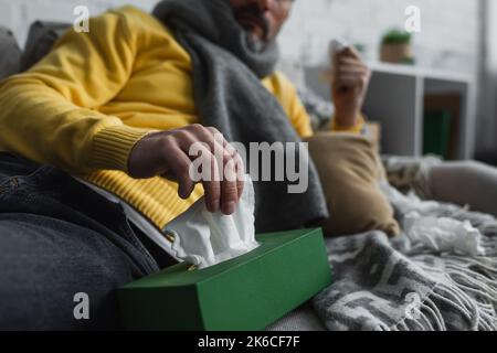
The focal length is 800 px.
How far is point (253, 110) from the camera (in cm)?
125.7
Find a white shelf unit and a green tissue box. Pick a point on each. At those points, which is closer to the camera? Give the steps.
White shelf unit: pixel (408, 105), depth ≈ 231.4 cm
Green tissue box: pixel (231, 288), depth ≈ 81.9 cm
Depths: 81.9 < 231.4
Answer: green tissue box
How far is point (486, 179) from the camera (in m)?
1.46
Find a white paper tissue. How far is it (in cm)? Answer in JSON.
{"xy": [214, 232], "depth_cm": 89.5}
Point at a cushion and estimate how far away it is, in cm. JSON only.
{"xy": [351, 184], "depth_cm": 131.6}
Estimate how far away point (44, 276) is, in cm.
79.8
